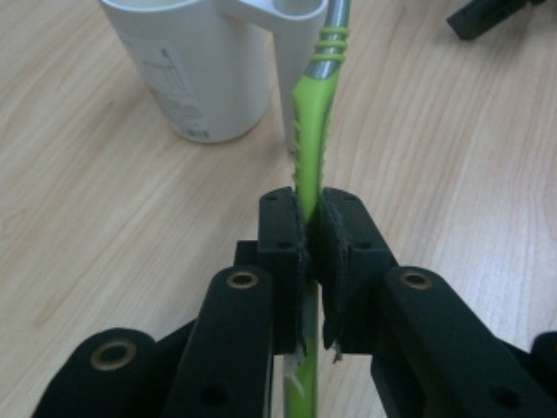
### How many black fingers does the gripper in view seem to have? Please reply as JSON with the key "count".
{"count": 2}

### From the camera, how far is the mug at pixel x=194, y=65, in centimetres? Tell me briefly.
Estimated at 17.6 cm.

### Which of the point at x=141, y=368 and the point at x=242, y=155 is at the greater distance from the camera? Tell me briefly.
My answer is the point at x=242, y=155.

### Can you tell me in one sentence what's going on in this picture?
A black robotic gripper is holding a green and grey toothbrush above a light wooden surface, with a white mug standing behind it.

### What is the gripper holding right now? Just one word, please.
Toothbrush

